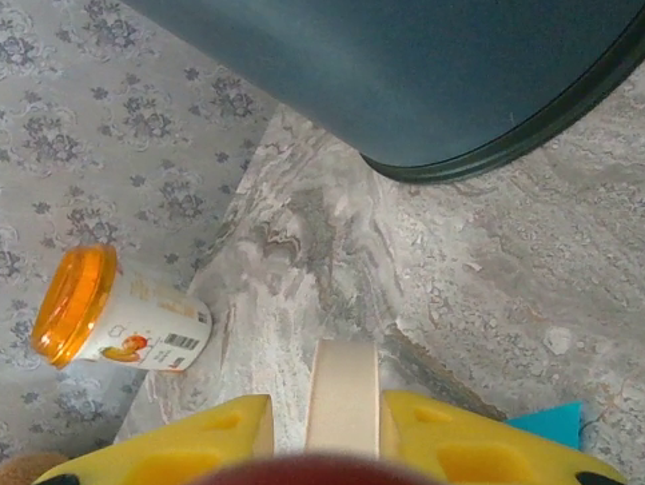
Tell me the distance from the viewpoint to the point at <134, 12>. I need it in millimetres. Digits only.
454
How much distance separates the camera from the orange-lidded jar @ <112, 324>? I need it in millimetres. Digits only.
368
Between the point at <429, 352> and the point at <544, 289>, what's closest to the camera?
point at <544, 289>
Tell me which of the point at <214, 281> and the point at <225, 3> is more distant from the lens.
point at <214, 281>
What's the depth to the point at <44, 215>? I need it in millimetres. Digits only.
459
